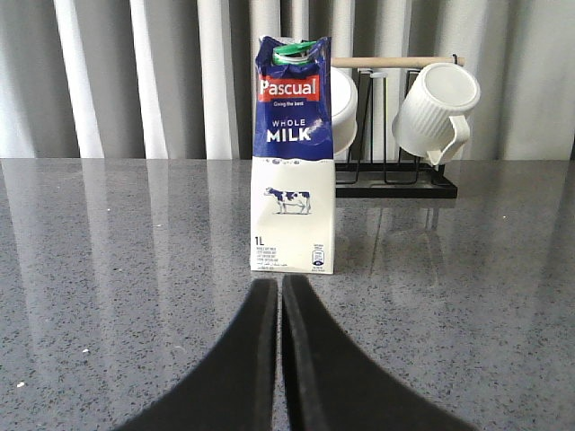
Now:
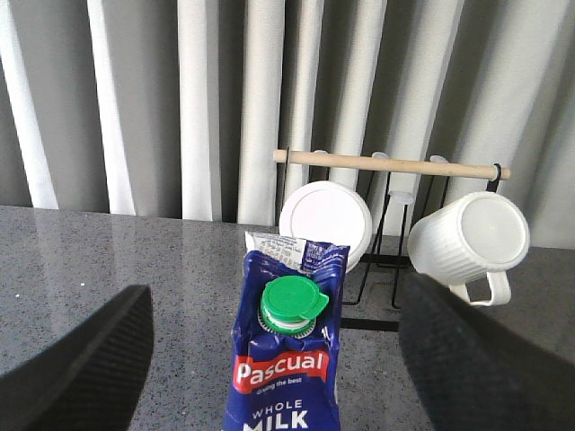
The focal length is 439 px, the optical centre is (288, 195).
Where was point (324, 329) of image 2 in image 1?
[315, 59]
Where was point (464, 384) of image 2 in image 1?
on the gripper
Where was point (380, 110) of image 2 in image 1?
[364, 49]
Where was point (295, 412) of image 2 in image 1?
[301, 128]
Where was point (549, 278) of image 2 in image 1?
[522, 174]
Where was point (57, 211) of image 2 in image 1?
[102, 158]
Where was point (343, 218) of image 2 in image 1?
[334, 87]
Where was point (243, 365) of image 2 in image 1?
[264, 81]
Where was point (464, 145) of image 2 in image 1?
hidden
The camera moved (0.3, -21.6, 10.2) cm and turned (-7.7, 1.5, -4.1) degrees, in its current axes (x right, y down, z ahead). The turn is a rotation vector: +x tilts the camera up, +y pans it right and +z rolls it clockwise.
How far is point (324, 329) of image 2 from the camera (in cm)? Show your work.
In image 1: (315, 59)
Lens distortion: small
With the camera's turn undone = (315, 59) rotated by (7.7, -1.5, 4.1) degrees = (317, -7)
Disparity in y = -7 - 329 = -336 px
Pixels from centre = -7 - 195 = -202 px
Depth = (focal length * move down - pixels from centre * move ahead) / disparity = (439 * (-21.6) - (-202) * 10.2) / (-336) = (-9482.4 - (-2060.4)) / (-336) = -7422 / (-336) = 22.1 cm
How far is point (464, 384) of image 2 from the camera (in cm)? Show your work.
In image 1: it moves with the camera, so can't triangulate
Estimated depth: about 8.0 cm
